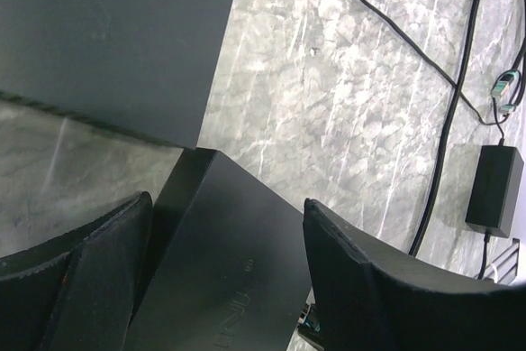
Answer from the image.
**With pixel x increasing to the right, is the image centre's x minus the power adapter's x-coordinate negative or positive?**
negative

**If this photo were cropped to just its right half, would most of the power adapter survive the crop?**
yes

